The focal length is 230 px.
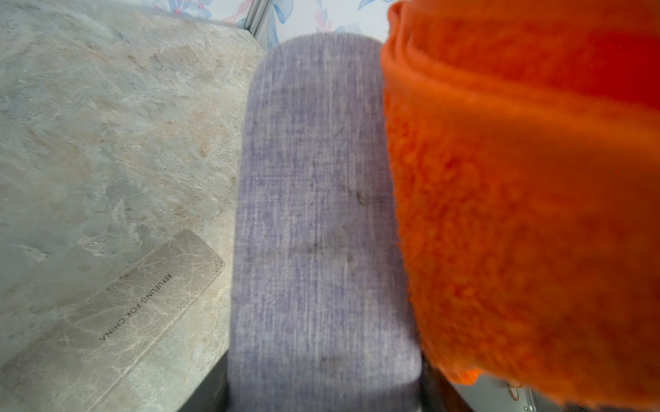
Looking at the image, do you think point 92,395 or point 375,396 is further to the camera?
point 92,395

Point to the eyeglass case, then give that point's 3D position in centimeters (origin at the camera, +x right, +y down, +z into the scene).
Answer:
(322, 213), at (-0.1, 0.1, 6.5)

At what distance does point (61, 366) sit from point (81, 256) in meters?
0.099

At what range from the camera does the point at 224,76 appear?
49.7cm

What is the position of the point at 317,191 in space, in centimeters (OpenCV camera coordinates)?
(-0.2, -0.5, 6.6)

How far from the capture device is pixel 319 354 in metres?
0.061

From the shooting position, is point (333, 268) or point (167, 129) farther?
point (167, 129)

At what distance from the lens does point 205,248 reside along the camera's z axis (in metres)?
0.272

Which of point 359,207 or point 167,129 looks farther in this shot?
point 167,129

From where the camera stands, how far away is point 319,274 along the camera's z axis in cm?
6.3

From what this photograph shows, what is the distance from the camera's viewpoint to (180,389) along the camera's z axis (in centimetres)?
22.7

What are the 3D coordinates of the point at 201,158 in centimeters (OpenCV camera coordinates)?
(-19.6, -7.6, 36.6)

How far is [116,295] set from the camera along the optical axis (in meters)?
0.206

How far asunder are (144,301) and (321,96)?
0.818 ft

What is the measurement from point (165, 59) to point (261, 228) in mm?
513

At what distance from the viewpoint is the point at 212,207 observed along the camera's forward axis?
1.111ft

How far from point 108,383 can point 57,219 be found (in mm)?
163

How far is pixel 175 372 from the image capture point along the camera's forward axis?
0.231m
